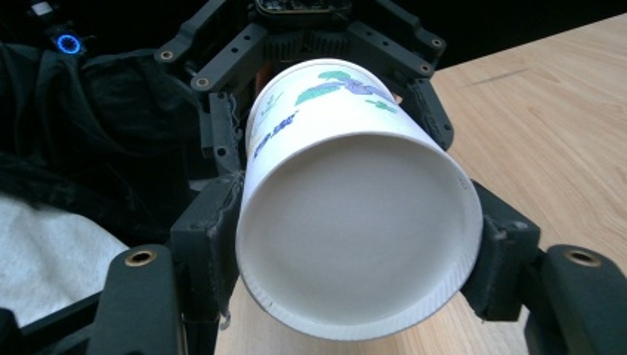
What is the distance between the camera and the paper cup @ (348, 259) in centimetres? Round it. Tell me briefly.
Depth: 7 centimetres.
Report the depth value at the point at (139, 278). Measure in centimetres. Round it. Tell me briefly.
Close to 6 centimetres.
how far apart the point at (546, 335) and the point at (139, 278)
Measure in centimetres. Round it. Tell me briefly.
Just about 8 centimetres.
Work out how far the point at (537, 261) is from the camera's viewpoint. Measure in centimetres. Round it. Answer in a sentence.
The point at (537, 261) sits about 7 centimetres away.
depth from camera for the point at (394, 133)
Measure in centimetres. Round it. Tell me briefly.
Estimated at 6 centimetres.
